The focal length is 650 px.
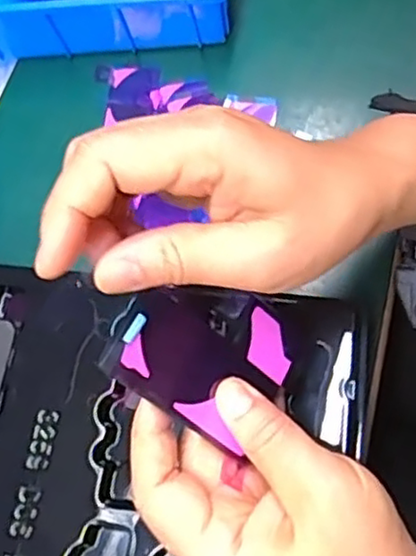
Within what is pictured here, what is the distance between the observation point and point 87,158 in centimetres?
21.4

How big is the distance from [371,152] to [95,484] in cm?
20.0

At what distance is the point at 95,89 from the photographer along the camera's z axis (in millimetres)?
460

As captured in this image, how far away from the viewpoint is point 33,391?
0.348 meters

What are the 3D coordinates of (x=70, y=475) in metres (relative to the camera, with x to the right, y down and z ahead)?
(-0.061, 0.088, 0.334)

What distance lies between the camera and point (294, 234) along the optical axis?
229mm

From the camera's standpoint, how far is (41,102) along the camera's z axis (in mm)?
458

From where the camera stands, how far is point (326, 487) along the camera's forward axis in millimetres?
250

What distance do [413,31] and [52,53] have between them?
0.279 meters

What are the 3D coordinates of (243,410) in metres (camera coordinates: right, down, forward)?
(0.016, 0.051, 0.272)

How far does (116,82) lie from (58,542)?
288 millimetres

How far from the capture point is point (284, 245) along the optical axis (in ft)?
0.751

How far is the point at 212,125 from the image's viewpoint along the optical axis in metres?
0.219

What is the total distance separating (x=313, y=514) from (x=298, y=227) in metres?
0.102

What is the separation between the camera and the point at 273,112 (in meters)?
0.439

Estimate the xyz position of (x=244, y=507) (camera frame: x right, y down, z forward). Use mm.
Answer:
(16, 84, 265)

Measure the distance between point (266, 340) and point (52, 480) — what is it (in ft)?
0.399
